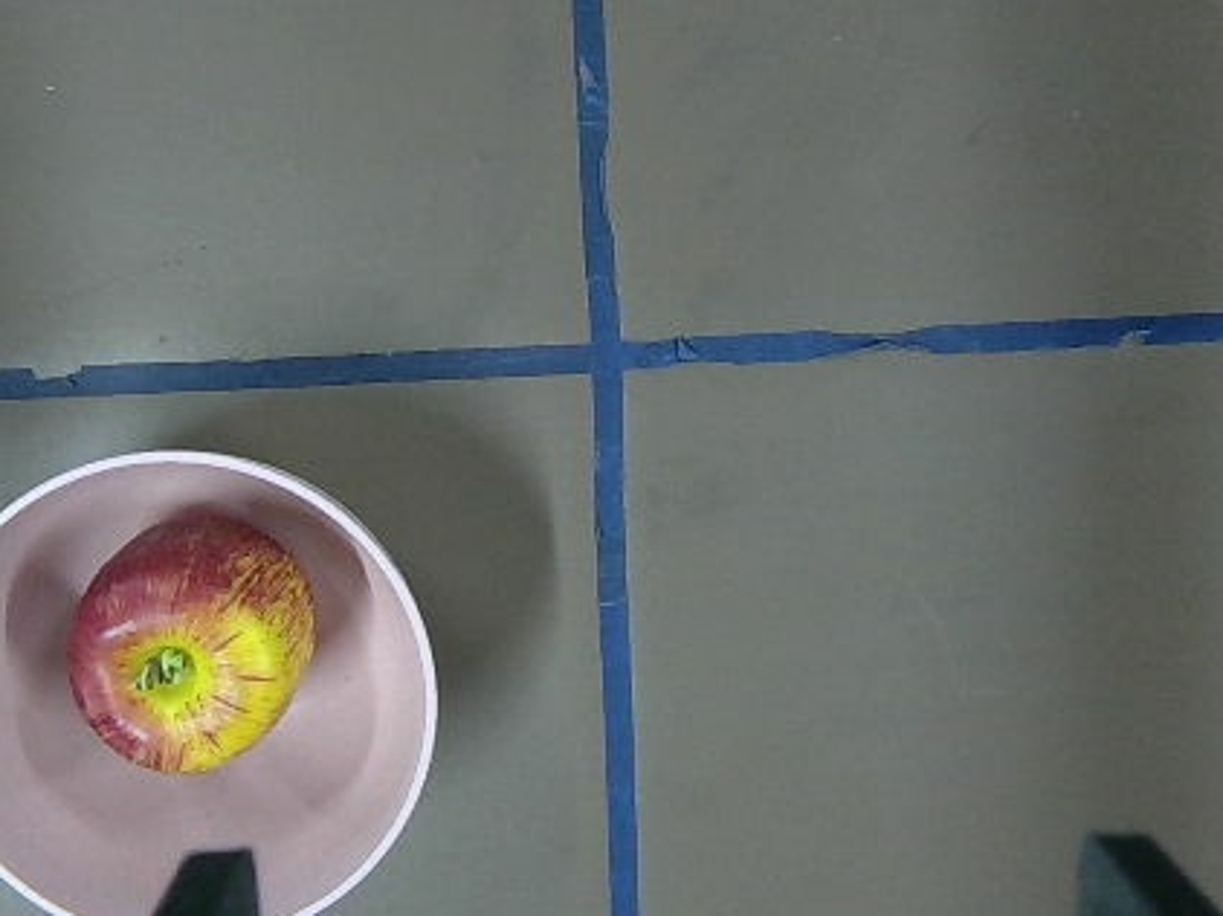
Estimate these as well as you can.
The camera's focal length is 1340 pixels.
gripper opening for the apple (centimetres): 6.9
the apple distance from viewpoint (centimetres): 39.8
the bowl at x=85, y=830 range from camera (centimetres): 42.3
